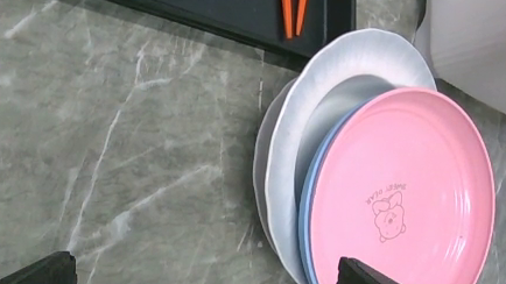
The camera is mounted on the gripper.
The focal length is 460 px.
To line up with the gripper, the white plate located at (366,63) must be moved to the left in this image.
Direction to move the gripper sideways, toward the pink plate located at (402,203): right.
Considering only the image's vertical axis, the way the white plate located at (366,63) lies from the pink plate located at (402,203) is up.
